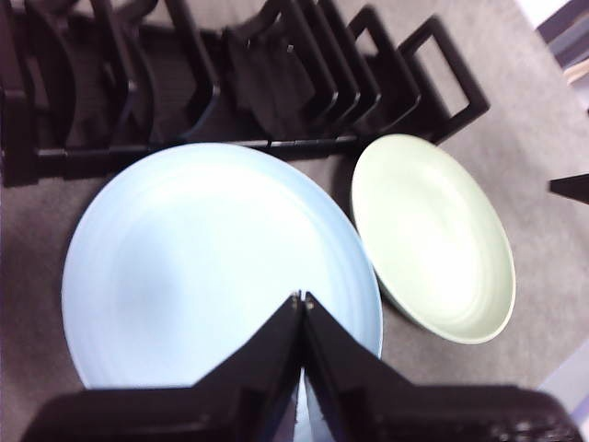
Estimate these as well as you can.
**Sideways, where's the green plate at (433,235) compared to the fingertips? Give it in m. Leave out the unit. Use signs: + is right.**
0.128

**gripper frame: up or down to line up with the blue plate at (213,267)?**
down

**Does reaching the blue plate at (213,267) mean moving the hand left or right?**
left

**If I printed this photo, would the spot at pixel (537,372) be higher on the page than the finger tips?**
no

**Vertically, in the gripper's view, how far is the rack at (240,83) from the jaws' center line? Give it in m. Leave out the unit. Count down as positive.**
-0.058

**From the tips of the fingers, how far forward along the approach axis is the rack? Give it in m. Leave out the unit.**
0.234

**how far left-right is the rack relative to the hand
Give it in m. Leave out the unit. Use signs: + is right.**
-0.048

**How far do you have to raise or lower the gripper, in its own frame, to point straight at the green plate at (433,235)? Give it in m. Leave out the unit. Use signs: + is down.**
0.083

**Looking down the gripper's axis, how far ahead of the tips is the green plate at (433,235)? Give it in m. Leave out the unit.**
0.262

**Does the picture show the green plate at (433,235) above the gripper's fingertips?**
yes

